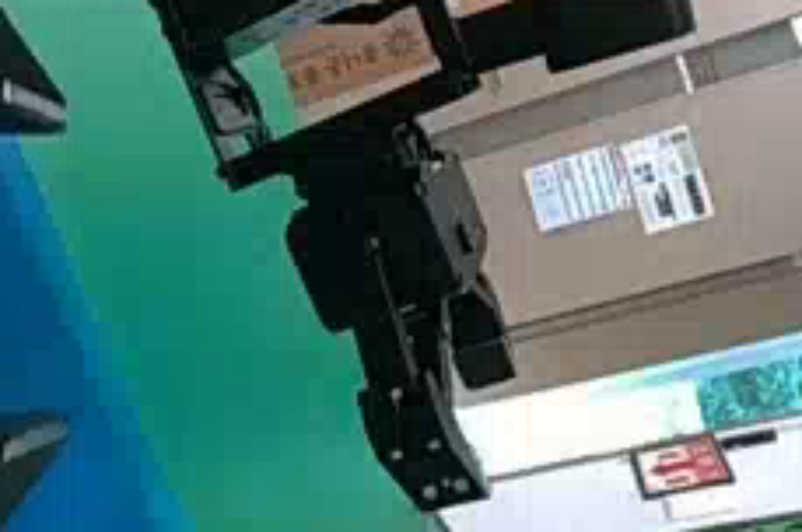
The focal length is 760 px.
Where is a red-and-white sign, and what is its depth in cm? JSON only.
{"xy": [684, 467], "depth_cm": 150.6}
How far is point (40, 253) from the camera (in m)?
0.312
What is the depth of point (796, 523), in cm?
104.5
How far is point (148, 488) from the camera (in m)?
0.336
